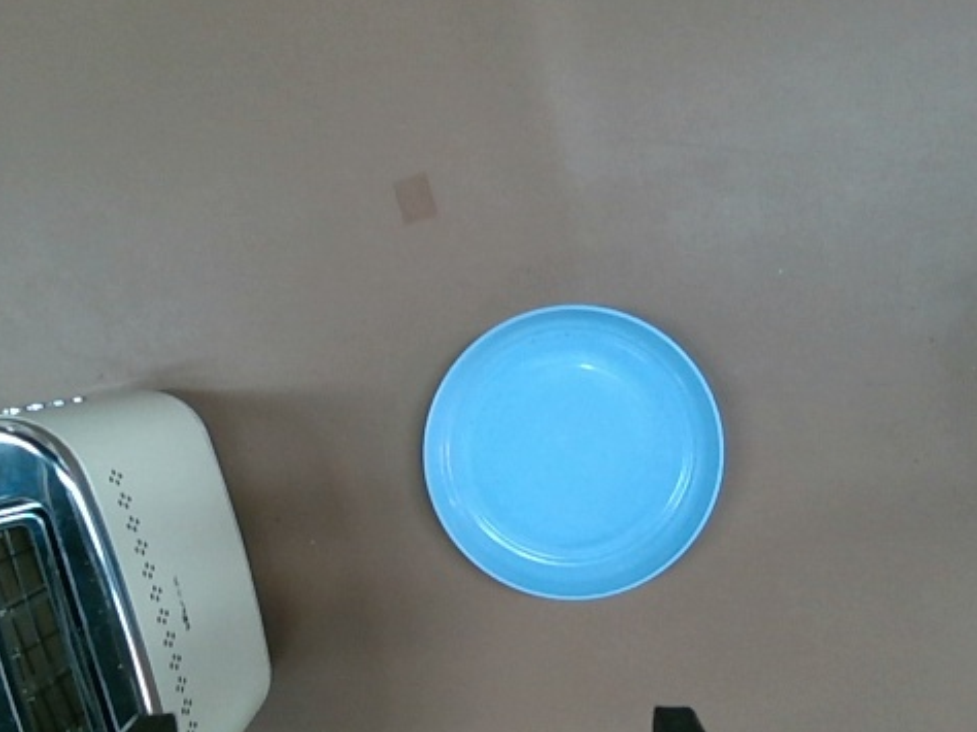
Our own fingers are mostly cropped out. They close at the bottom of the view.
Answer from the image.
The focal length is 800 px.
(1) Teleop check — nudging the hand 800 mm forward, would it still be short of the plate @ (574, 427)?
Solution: nope
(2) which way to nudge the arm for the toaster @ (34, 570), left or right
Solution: left
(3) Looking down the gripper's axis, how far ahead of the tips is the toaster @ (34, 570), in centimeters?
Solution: 23.6 cm
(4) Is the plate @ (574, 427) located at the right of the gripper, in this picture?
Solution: yep
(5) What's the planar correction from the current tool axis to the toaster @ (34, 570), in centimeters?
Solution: left by 21.3 cm; down by 3.2 cm
